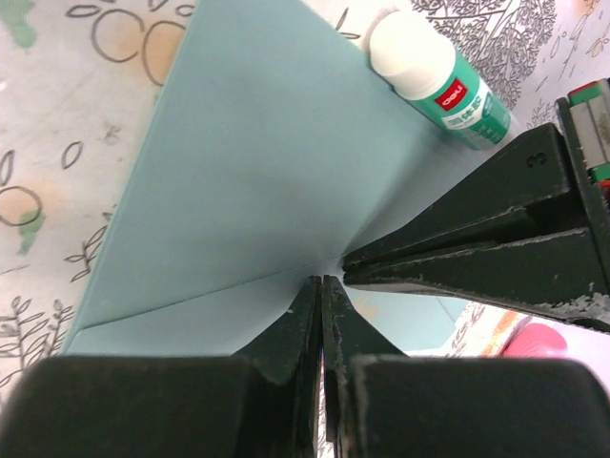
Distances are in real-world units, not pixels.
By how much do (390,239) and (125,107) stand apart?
0.090 meters

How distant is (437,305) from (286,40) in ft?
0.564

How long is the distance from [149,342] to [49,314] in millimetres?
29

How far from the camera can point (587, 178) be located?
10.1 cm

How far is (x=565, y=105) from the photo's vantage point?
0.110 m

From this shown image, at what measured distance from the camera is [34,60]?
75mm

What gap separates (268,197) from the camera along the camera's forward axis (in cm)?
12.1

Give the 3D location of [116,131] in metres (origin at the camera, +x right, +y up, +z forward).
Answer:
(-0.039, 0.020, 0.088)

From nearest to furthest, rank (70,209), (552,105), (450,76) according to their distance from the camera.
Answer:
(70,209) → (450,76) → (552,105)

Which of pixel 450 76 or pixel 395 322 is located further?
pixel 395 322

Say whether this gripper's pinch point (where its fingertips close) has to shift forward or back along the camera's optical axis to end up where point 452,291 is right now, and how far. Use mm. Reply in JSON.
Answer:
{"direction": "back", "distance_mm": 29}

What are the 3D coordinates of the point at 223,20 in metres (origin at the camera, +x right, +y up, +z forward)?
(-0.017, 0.045, 0.090)

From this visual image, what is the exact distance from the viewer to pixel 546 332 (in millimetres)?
353

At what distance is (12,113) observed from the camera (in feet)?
0.251

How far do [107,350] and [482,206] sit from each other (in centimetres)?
11.3

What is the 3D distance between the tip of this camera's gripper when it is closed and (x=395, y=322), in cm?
7.3

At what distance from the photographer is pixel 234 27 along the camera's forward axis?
0.092 m

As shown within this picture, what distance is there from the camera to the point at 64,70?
0.078 metres

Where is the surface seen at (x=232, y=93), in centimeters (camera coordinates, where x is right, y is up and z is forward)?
(-1.7, 3.2, 9.9)

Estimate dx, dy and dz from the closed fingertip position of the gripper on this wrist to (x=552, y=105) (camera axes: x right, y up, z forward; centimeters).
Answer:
(11.6, 8.1, 4.8)

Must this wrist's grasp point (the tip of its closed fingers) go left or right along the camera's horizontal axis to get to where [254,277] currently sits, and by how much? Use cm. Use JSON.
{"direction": "left", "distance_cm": 2.2}

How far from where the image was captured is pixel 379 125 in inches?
5.23

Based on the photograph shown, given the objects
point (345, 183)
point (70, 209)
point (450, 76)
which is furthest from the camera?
point (345, 183)

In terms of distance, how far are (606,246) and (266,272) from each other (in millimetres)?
94

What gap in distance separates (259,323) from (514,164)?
9.7cm

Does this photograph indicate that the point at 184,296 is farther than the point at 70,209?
Yes

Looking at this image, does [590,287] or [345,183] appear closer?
[590,287]
